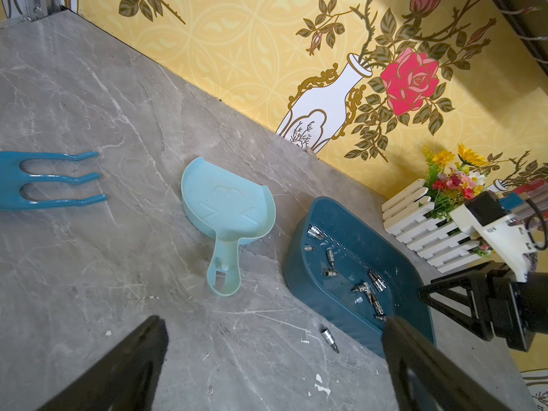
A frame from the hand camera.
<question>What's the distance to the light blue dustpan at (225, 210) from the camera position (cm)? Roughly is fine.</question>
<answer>34 cm</answer>
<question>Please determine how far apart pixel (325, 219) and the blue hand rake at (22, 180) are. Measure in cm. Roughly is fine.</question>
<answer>39 cm</answer>
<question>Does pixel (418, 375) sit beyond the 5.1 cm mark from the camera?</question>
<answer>Yes</answer>
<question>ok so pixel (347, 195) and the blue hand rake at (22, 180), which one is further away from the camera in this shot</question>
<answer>Pixel (347, 195)</answer>
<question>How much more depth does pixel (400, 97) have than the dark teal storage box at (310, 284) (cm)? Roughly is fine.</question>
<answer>22 cm</answer>
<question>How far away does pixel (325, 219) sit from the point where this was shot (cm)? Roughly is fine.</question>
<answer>41 cm</answer>
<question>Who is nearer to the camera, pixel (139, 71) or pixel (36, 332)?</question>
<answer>Pixel (36, 332)</answer>
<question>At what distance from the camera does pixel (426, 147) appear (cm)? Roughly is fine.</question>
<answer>58 cm</answer>
